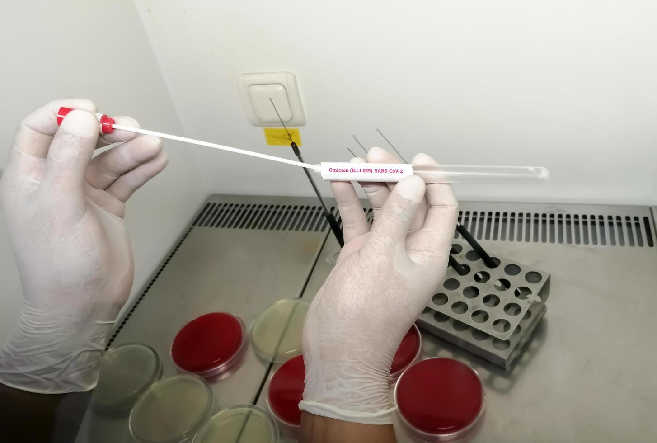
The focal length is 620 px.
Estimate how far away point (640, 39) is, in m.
0.61
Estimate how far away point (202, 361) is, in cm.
63.9
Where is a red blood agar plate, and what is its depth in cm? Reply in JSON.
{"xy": [439, 399], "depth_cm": 55.8}
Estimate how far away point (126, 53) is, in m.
0.73
